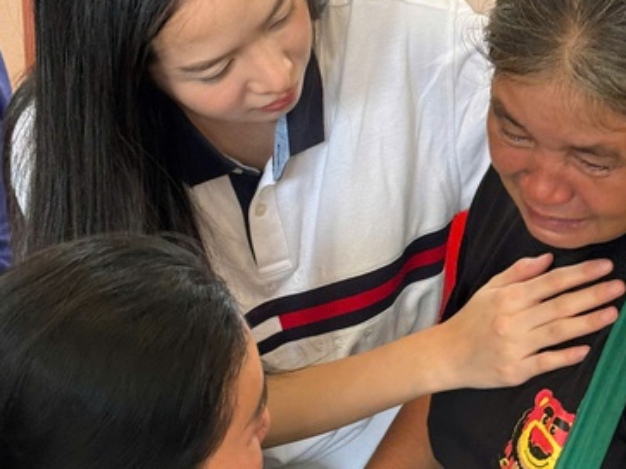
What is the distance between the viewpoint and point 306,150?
1157 mm

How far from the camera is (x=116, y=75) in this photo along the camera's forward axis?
1029 millimetres

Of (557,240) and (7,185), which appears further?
(7,185)

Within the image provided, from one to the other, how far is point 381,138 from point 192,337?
407 millimetres

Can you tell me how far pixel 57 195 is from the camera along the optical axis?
1107 millimetres

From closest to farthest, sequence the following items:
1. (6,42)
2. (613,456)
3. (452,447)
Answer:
(613,456)
(452,447)
(6,42)

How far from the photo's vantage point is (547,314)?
901mm

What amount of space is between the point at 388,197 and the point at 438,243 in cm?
8

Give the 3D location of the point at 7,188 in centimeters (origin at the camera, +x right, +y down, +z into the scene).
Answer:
(-33, -5, 123)

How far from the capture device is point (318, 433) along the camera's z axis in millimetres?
1153

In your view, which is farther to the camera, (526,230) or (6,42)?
(6,42)

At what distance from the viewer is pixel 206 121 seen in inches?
45.7

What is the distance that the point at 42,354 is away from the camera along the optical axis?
786 millimetres

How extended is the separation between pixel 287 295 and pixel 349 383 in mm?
134

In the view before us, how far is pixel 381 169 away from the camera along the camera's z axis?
3.82 feet

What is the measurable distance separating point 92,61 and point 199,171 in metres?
0.18

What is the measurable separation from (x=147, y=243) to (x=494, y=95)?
29 cm

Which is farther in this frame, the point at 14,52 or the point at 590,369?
the point at 14,52

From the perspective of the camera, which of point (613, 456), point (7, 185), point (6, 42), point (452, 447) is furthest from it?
point (6, 42)

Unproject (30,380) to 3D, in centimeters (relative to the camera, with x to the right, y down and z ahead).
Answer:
(-19, 10, 79)

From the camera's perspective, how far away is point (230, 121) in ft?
3.67

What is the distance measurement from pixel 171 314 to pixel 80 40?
0.32 m

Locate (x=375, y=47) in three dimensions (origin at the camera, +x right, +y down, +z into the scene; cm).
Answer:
(6, -19, 116)
